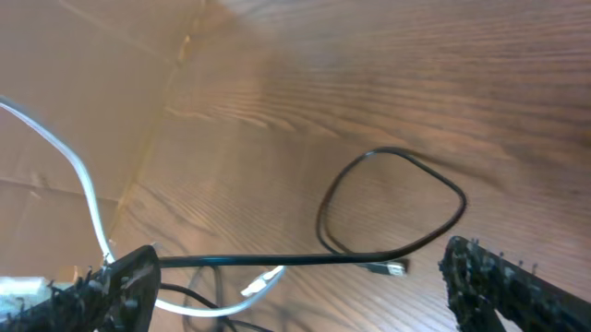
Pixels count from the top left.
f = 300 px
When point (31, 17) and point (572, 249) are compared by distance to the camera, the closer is point (572, 249).
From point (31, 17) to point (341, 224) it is 28 inches.
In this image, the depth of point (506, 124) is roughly 9 inches.
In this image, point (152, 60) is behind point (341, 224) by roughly 17 inches.
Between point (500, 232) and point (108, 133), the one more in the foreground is point (500, 232).
